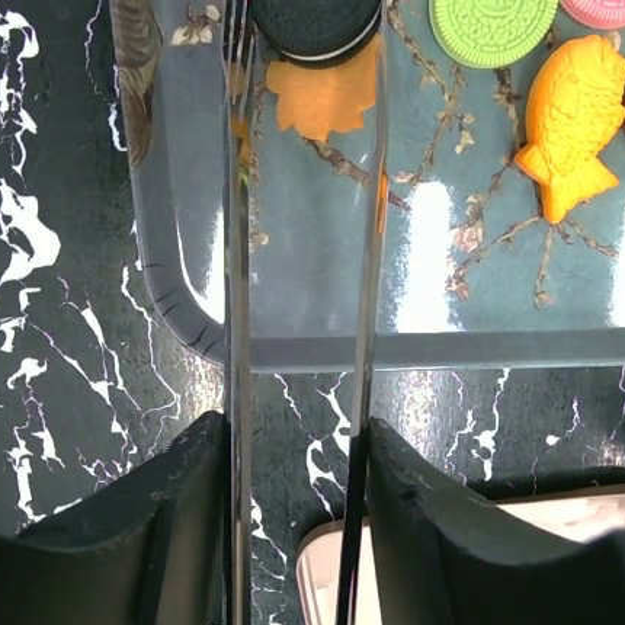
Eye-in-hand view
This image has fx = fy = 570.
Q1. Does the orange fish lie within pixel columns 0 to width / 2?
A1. no

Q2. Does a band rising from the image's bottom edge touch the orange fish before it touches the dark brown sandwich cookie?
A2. yes

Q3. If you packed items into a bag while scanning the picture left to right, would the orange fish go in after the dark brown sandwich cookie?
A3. yes

